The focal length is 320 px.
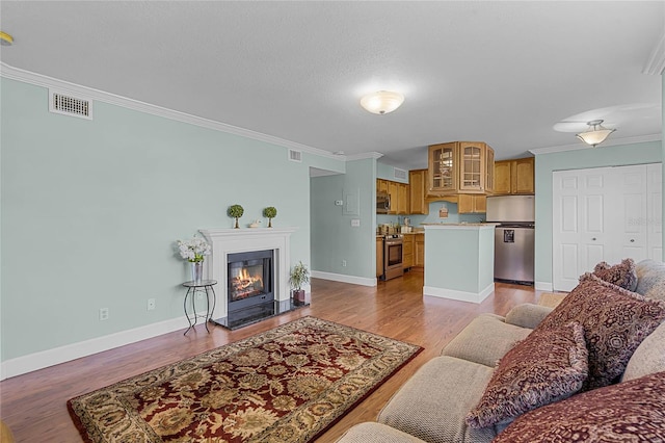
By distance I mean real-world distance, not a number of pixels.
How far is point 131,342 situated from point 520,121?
5065 mm

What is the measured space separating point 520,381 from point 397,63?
2.28 m

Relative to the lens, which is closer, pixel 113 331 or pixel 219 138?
pixel 113 331

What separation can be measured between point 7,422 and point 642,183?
753 centimetres

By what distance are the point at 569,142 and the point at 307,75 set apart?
4.66 meters

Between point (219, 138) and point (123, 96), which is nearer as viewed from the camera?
point (123, 96)

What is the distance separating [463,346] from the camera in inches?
77.5

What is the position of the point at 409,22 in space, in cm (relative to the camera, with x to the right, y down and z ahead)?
(47, -121, 198)

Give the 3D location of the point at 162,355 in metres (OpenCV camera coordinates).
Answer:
(-1.59, 1.25, 3.04)

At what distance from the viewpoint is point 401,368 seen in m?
2.76

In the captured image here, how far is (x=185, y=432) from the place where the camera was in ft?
6.32

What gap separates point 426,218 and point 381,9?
682cm

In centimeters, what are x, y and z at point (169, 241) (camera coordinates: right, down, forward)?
(-183, 23, 364)

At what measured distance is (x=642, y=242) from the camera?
16.0 feet

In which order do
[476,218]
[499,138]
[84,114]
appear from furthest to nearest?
[476,218], [499,138], [84,114]

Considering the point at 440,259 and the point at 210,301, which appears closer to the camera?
the point at 210,301

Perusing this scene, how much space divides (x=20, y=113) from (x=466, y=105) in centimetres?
408

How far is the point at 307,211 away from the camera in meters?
5.39

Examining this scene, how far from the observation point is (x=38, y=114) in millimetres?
2773

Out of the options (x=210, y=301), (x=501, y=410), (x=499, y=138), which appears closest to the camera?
(x=501, y=410)

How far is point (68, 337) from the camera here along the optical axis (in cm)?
292

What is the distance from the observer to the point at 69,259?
292 centimetres

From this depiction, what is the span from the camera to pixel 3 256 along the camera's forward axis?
258cm
